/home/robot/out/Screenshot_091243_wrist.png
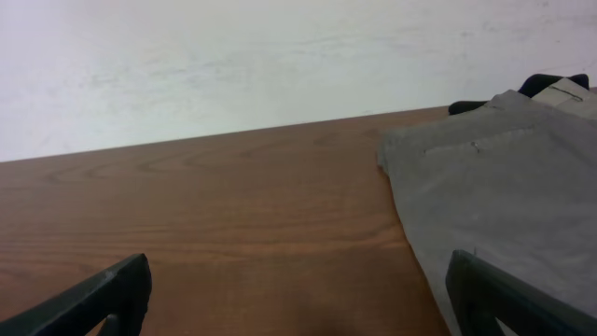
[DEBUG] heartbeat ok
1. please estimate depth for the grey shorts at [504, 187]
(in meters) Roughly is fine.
0.31
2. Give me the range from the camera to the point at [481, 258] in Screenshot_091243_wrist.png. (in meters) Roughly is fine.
0.26
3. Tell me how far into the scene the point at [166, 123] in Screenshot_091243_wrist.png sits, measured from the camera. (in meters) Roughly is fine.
0.62
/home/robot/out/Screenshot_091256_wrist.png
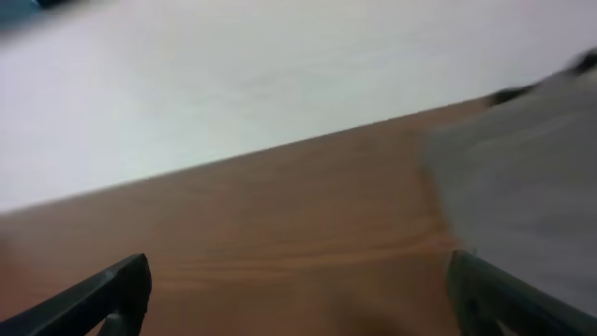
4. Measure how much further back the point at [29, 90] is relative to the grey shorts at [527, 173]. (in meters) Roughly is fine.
0.32
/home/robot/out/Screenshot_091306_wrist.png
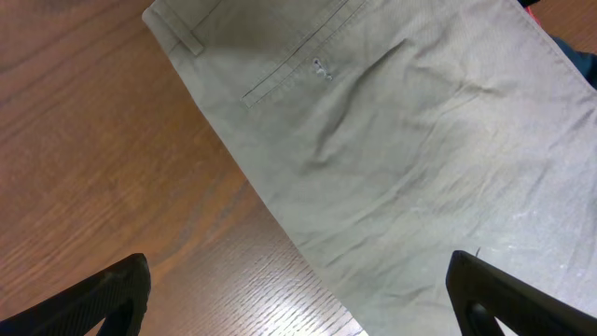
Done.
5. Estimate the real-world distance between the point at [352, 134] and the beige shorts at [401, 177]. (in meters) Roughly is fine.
0.06
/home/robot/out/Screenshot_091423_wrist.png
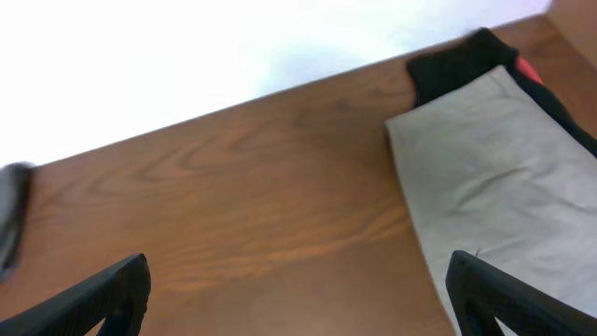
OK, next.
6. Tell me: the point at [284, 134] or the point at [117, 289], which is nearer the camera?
point at [117, 289]
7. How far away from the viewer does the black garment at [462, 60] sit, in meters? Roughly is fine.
0.56
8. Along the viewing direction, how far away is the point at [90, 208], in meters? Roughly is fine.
0.60
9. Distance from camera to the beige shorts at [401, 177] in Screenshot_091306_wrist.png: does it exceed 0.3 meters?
Nope
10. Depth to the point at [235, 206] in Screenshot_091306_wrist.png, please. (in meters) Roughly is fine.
0.29
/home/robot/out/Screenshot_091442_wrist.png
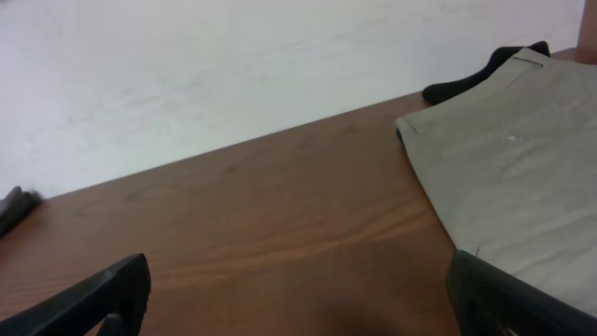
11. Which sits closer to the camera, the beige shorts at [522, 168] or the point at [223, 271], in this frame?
beige shorts at [522, 168]
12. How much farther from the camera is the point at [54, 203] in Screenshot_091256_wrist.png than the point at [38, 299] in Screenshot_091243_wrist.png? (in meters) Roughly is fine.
0.44
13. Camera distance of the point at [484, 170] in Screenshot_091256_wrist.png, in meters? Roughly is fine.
0.35
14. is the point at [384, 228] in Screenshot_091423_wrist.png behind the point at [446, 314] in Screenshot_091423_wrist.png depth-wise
Yep
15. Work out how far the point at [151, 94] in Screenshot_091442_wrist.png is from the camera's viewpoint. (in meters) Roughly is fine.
0.57
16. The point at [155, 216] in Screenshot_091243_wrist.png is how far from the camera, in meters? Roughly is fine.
0.42
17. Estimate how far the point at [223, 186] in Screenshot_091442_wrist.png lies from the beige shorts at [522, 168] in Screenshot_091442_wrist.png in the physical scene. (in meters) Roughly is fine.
0.40
